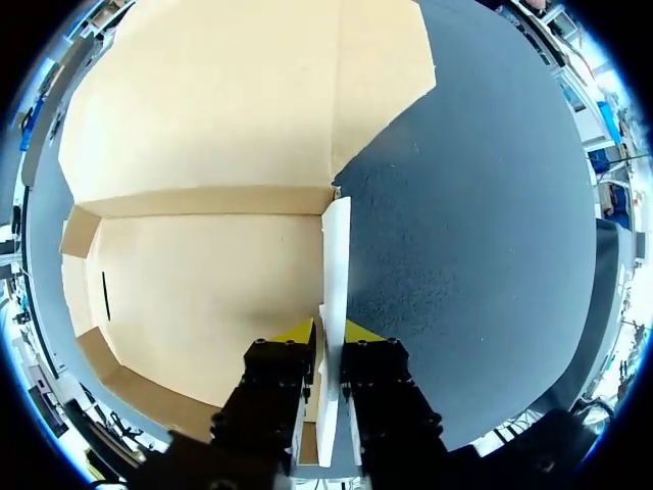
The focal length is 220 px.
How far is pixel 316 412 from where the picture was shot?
0.11 meters

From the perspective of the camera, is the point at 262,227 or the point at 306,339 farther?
the point at 262,227

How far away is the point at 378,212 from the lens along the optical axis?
0.363 ft

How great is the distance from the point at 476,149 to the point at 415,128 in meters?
0.05

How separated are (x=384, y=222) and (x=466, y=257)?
0.06 metres

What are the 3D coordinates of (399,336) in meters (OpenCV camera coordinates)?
(0.042, 0.053, 0.113)

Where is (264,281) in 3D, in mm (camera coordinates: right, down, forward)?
(-34, 19, 110)

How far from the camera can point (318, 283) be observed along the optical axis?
0.11 metres

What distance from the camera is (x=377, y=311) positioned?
11.2cm

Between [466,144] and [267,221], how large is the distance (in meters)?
0.14

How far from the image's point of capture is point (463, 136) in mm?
110

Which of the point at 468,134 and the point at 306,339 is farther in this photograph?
the point at 468,134

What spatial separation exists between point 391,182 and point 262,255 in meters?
0.08

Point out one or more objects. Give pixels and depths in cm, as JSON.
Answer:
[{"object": "upright side wall", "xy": [336, 256], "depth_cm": 8.0}]

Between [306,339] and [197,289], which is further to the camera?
[197,289]

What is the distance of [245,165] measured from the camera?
0.335 ft

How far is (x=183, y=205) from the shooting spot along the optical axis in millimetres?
105

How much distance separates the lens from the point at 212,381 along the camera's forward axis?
11.1cm
